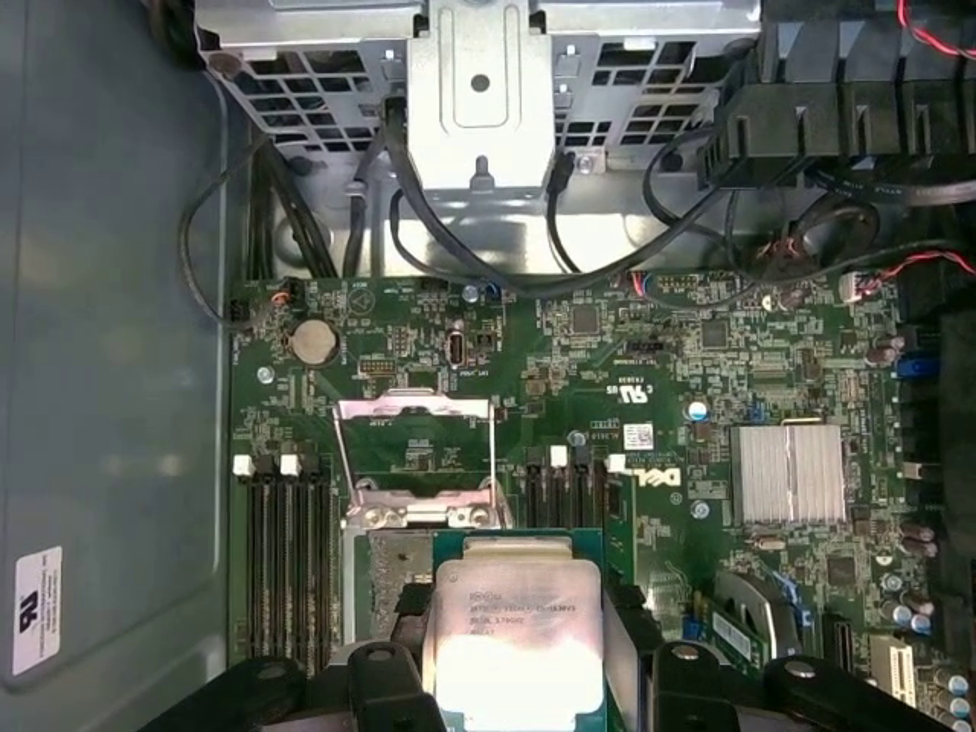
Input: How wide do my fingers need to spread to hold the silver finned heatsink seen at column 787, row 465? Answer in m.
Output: My estimate is 0.045 metres.
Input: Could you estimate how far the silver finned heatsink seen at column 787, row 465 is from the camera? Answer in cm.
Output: 25.8 centimetres or so.
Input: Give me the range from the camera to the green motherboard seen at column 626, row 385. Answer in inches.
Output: Roughly 10.7 inches from the viewpoint.
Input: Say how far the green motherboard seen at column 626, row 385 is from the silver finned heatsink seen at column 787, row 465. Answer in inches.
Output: The distance is about 3.0 inches.
